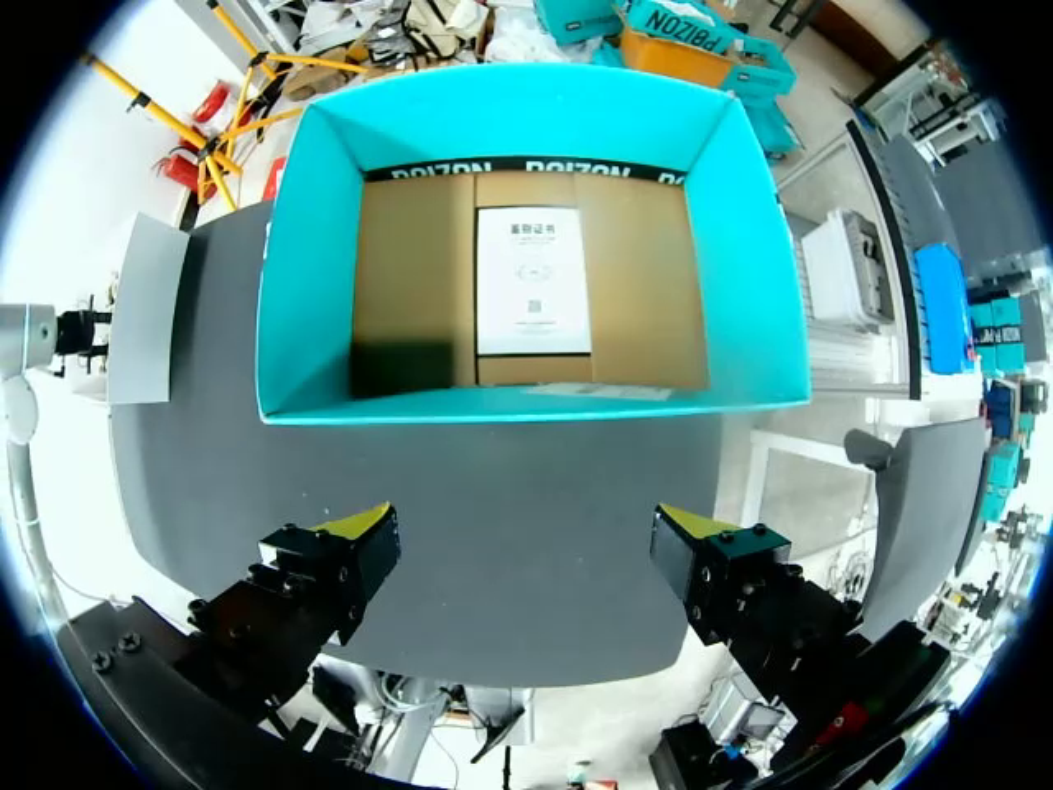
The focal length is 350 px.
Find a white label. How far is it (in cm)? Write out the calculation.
Position in the image: (532, 280)
Opposite edges: (476, 282), (584, 282)
Span in the image = 584 - 476 = 108 px
Actual span ≈ 11.2 cm
Distance = focal length · actual span / span in the image = 350 · 11.2 / 108 = 36.3 cm
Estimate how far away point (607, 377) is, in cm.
34.8
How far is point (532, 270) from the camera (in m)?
0.346
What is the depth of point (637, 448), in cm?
35.1
